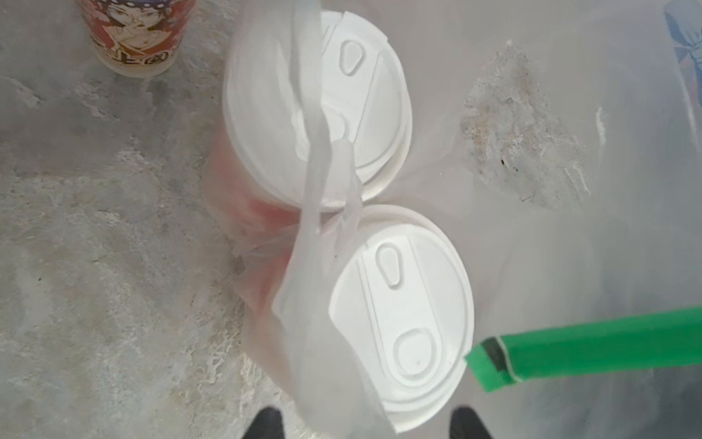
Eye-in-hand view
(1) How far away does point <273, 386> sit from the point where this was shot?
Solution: 35.0 cm from the camera.
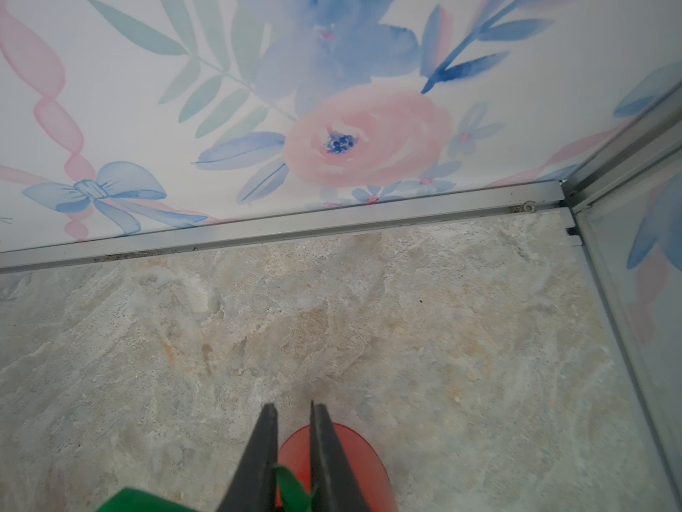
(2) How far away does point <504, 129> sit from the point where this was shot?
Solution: 26.8 cm from the camera.
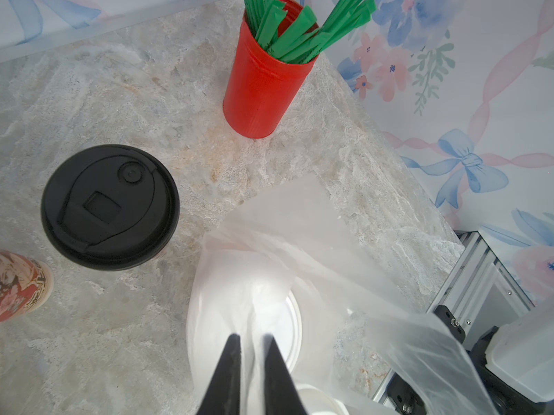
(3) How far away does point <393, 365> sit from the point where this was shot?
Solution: 40.1 cm from the camera.
